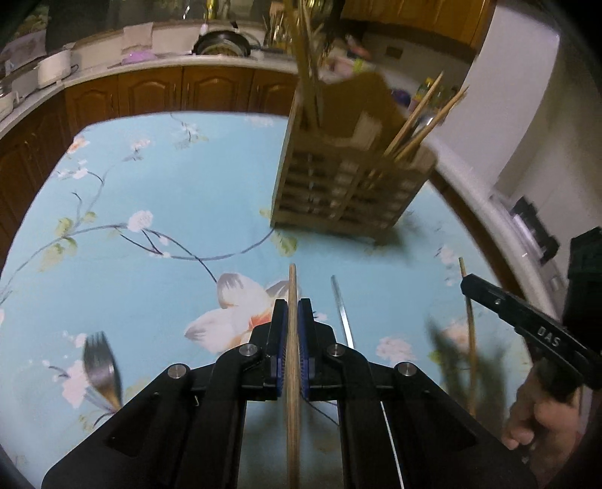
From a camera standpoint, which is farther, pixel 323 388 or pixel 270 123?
pixel 270 123

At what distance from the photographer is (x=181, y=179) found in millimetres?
267

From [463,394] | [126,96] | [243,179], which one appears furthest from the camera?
[126,96]

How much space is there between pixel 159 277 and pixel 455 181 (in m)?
0.613

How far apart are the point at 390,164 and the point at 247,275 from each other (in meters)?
0.167

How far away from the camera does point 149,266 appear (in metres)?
0.185

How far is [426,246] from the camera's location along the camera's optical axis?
0.305m

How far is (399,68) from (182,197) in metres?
1.621

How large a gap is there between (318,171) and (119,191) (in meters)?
0.242

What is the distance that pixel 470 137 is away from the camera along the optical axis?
0.607 metres

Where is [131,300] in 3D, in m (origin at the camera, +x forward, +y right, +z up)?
(0.161, -0.134, -0.046)

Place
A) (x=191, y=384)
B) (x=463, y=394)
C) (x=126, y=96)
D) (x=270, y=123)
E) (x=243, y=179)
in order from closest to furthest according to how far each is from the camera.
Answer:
(x=191, y=384), (x=463, y=394), (x=243, y=179), (x=270, y=123), (x=126, y=96)

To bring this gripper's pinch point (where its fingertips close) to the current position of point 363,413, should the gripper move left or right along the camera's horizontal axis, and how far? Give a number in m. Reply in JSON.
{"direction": "right", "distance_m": 0.021}

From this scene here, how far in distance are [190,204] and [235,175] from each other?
0.263 feet

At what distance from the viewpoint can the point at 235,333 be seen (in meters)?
0.172

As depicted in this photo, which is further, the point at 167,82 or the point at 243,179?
the point at 167,82

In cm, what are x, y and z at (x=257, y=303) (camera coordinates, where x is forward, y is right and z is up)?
(19.3, -2.8, -4.8)

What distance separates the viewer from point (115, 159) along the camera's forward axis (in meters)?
0.265

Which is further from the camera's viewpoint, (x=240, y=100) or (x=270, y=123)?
(x=240, y=100)

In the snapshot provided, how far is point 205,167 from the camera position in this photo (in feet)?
0.963

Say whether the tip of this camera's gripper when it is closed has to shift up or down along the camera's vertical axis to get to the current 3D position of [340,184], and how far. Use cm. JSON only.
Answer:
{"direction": "up", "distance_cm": 9.4}

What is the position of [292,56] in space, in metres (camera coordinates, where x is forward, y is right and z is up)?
(1.127, 0.019, 1.226)

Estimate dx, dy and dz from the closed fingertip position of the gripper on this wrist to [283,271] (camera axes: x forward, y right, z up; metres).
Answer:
(0.090, -0.006, 0.012)

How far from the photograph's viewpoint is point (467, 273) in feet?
0.969

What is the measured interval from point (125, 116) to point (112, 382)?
127.8 cm

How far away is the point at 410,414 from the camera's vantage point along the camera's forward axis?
0.158ft

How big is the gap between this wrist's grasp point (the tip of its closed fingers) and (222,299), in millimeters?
80
